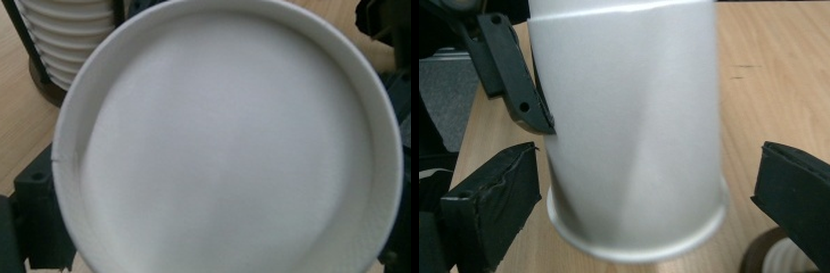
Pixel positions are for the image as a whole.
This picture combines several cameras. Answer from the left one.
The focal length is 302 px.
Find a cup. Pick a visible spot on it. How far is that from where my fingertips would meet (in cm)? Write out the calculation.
Where the fingertips would meet: pixel (204, 141), depth ≈ 11.4 cm
Cup: pixel (231, 149), depth ≈ 7.4 cm
Ahead = object depth − fingertip depth = 7.4 − 11.4 = -4.0 cm
Right of the fingertips ≈ 0.3 cm
Down from the fingertips ≈ -0.1 cm
Straight-line distance = √(ahead² + right² + down²) = √((-4.0)² + 0.3² + (-0.1)²) = 4.0 cm
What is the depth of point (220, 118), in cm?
7.4
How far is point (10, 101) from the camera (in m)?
0.241
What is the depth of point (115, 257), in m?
0.073
